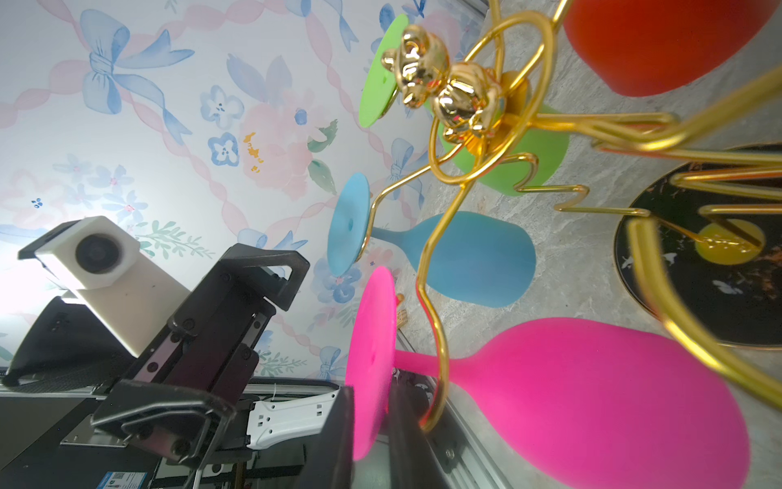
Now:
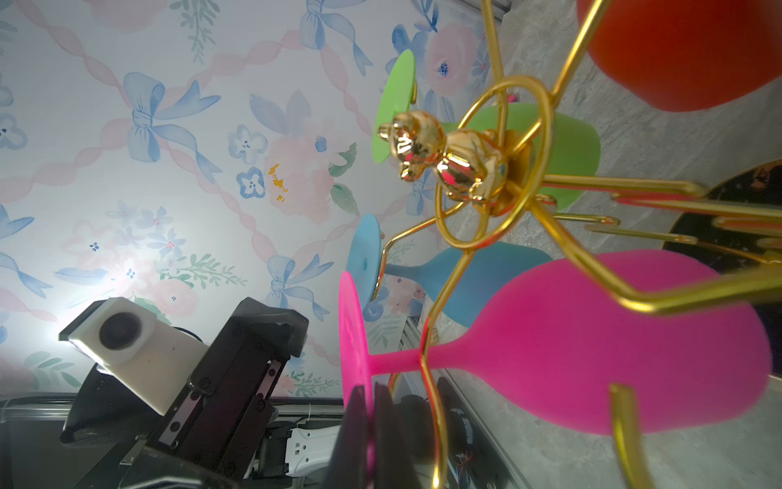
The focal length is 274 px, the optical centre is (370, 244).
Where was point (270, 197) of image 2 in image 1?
[244, 166]
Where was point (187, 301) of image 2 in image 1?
hidden
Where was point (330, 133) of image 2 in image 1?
[311, 107]
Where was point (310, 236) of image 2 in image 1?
[285, 211]
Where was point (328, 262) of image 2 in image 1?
[302, 239]
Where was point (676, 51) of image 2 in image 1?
[645, 32]
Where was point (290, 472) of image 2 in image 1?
[251, 444]
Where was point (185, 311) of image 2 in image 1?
hidden
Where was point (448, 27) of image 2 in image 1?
[434, 14]
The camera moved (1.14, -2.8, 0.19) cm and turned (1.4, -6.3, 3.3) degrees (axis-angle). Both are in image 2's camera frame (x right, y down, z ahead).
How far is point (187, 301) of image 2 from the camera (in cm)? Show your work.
Match in image 1: hidden, so can't triangulate
Estimated depth ~ 60.9 cm
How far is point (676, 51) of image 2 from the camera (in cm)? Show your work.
Match in image 1: (645, 32)
Lens distortion: small, but non-square pixels can throw off triangulation
Estimated depth ~ 14.3 cm
